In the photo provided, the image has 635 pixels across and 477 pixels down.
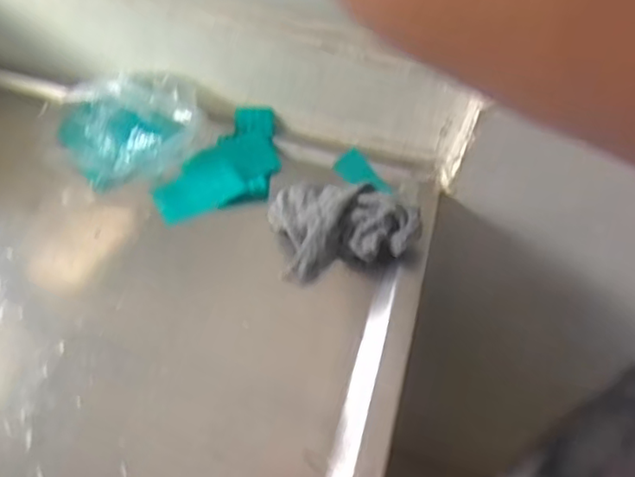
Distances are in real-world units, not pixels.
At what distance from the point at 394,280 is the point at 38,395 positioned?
29.5cm

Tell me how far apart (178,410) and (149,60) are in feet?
1.150

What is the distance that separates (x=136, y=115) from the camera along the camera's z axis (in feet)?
1.931

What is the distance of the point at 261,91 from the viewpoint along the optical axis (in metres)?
0.622

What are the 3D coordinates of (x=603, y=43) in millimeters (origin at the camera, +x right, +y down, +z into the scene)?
(80, -55, 182)

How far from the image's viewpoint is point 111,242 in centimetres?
54.6

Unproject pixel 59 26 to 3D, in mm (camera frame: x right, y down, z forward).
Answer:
(-261, -214, 615)

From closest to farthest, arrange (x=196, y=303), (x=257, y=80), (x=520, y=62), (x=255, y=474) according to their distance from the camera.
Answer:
1. (x=520, y=62)
2. (x=255, y=474)
3. (x=196, y=303)
4. (x=257, y=80)

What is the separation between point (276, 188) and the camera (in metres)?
0.628

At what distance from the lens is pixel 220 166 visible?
0.599m

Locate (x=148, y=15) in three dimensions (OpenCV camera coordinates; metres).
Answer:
(-0.159, -0.209, 0.578)

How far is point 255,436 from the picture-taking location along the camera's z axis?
1.487ft

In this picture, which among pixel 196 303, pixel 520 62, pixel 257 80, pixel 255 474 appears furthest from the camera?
pixel 257 80

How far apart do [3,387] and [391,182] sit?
0.396 metres

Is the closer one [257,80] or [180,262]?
[180,262]

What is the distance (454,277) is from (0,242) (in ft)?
1.634

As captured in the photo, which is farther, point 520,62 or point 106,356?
point 106,356

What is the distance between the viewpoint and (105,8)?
22.94 inches

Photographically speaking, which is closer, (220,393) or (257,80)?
(220,393)

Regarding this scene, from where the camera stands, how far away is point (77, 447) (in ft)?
1.439

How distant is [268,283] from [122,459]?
180 mm

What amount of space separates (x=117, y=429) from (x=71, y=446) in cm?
3.3

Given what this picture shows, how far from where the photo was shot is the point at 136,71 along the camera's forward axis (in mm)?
637
